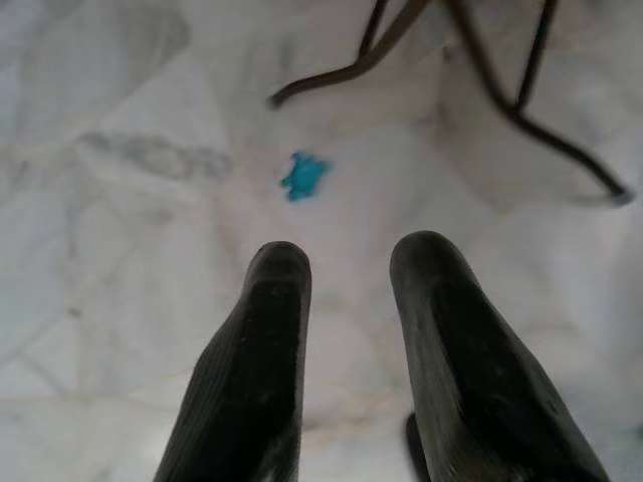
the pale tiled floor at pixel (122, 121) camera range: 91 cm
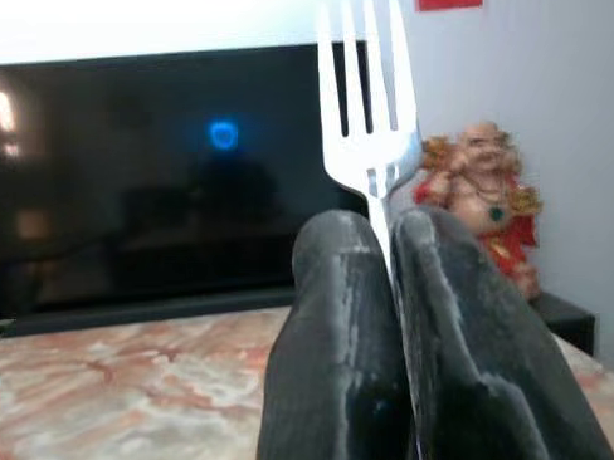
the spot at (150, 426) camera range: 50 cm
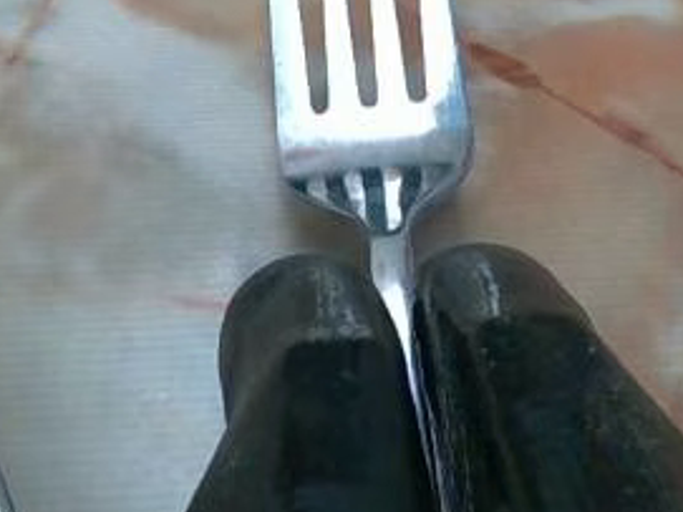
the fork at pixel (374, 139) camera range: 14 cm
